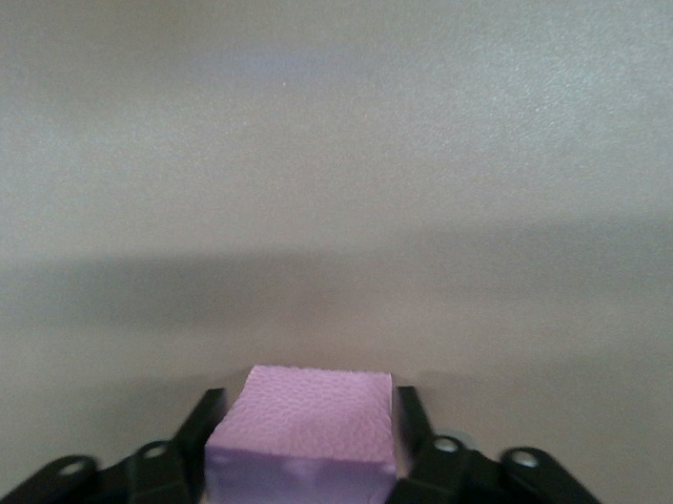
<question>what's the side-to-side gap from the fingers to the pink block at <315, 424>
(in centimeters)</question>
<answer>0.3 to the right</answer>
